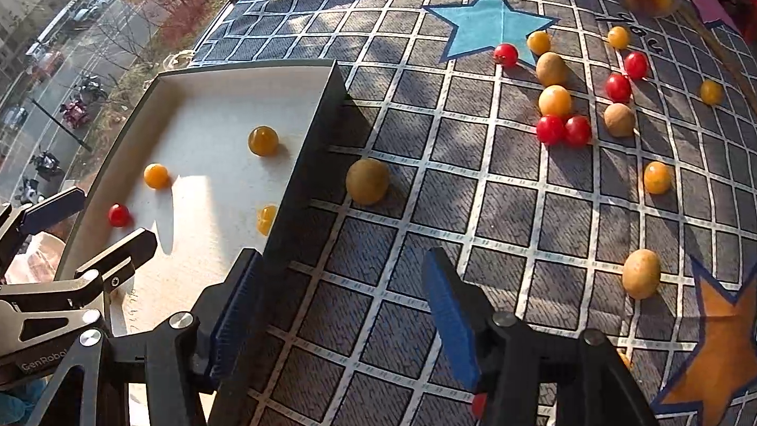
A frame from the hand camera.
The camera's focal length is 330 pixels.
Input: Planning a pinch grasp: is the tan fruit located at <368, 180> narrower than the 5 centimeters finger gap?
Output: Yes
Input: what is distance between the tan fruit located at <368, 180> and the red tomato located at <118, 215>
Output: Approximately 21.7 centimeters
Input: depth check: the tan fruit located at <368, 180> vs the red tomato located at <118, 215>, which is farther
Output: The red tomato
